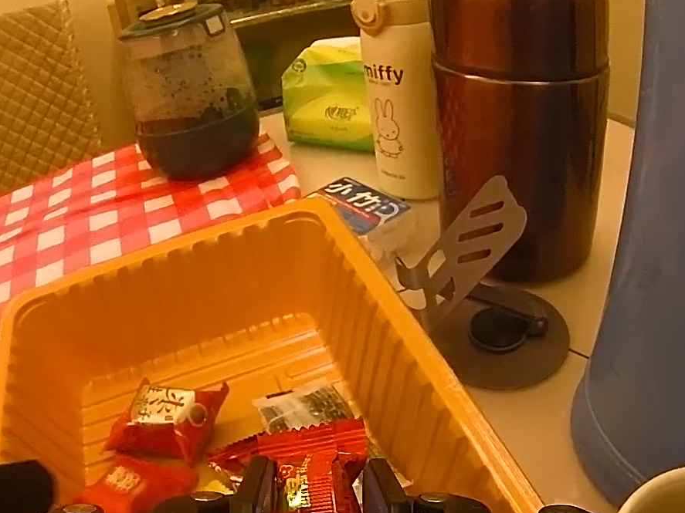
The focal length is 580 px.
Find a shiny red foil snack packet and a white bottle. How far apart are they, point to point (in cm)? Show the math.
Shiny red foil snack packet: at (167, 421), depth ~ 28.2 cm
White bottle: at (390, 7), depth ~ 35.3 cm
Difference across the image ~ 29.8 cm
Depth difference = 35.3 - 28.2 = 7.1 cm
Straight-line distance = sqrt(difference across the image**2 + depth difference**2) = sqrt(29.8**2 + 7.1**2) = 30.6 cm
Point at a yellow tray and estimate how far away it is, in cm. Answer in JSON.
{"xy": [266, 303], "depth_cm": 36.5}
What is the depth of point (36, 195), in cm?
60.0
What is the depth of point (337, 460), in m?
0.138
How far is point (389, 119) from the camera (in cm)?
41.7
